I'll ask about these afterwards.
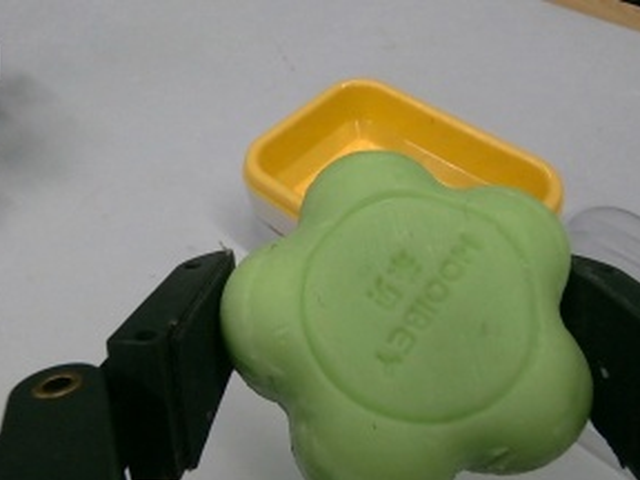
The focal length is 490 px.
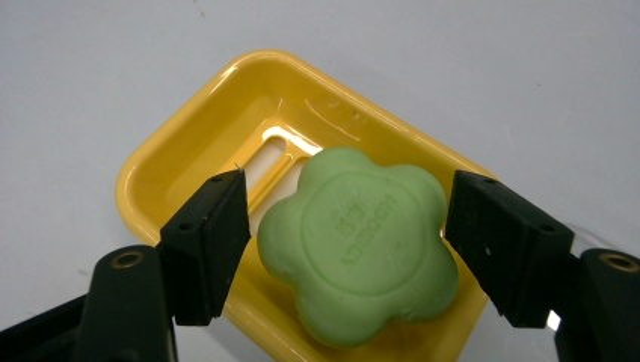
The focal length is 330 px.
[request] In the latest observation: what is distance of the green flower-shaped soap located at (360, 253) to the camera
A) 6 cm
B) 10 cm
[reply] B
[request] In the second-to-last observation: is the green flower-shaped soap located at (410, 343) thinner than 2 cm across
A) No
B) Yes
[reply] A
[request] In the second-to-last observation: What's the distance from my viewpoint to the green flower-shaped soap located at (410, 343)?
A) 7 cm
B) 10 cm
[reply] A
